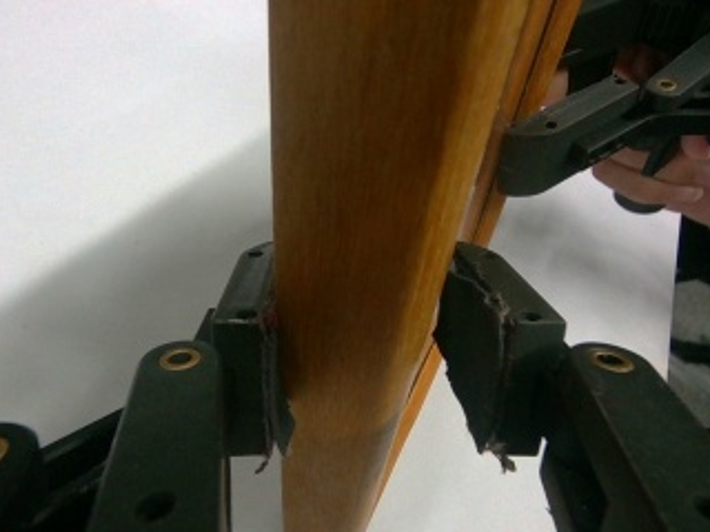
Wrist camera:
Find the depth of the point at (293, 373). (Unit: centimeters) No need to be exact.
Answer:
It's 8 cm away.
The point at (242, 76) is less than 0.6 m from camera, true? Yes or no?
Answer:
Yes
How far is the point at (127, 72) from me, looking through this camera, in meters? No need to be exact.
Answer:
Depth: 0.24 m.
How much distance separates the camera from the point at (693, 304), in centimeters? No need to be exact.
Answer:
About 149 cm from the camera.
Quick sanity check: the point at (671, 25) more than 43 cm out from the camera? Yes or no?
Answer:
No
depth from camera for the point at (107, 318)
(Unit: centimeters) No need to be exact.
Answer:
Roughly 16 cm.
